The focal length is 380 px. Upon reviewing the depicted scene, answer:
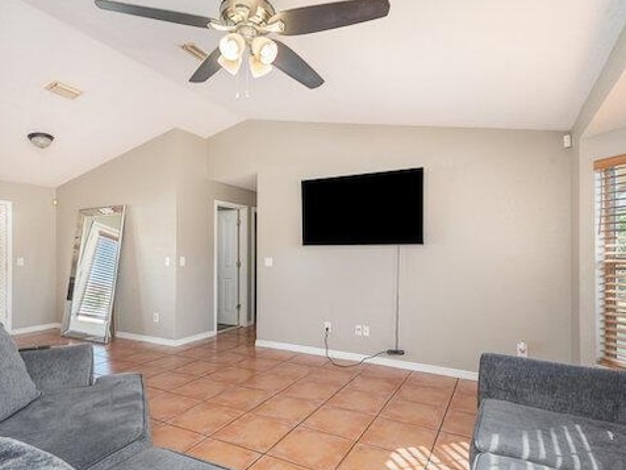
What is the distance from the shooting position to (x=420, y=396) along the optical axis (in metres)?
3.21

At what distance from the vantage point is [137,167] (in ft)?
16.5

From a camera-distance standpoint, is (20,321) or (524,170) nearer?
(524,170)

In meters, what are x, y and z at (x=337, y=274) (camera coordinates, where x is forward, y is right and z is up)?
(4.31, 0.26, -0.45)

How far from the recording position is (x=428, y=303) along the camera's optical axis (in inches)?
153

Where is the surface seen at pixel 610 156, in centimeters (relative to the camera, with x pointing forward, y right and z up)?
(301, 218, 57)

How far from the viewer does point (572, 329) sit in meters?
3.39

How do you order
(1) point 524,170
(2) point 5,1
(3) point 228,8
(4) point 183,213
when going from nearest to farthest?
(3) point 228,8 → (2) point 5,1 → (1) point 524,170 → (4) point 183,213

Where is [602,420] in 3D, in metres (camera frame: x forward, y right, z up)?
(1.83, 1.33, -0.86)

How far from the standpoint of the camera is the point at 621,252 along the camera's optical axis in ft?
9.59

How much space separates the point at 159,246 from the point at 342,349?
266 cm

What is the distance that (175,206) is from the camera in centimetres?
474

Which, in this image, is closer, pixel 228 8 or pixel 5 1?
pixel 228 8

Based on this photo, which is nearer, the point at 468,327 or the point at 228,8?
the point at 228,8

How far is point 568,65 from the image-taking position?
2423 millimetres

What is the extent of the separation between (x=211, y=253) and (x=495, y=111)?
149 inches

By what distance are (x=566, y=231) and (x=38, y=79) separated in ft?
16.0

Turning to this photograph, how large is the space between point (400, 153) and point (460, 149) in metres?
0.57

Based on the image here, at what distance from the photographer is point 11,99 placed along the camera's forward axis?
11.4 feet

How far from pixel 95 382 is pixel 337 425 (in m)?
1.61

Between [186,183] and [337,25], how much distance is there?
3565mm

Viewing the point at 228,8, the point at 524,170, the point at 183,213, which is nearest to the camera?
the point at 228,8

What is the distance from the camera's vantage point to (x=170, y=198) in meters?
4.77
